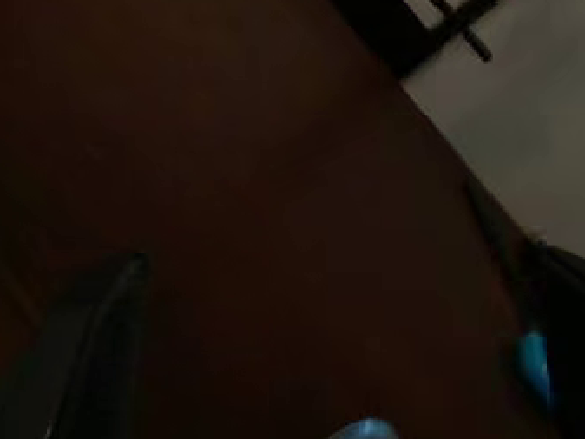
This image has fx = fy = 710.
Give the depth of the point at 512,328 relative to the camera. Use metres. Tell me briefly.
Somewhere near 0.524 meters.
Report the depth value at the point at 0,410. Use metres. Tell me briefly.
About 0.075 meters from the camera.
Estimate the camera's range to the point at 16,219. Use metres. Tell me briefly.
Maybe 0.232 meters.
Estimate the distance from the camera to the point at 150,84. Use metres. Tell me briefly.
The camera is 0.340 meters from the point at 150,84.
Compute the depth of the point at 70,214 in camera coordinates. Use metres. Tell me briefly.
About 0.250 meters from the camera.
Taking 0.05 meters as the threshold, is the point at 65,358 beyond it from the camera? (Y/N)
Y
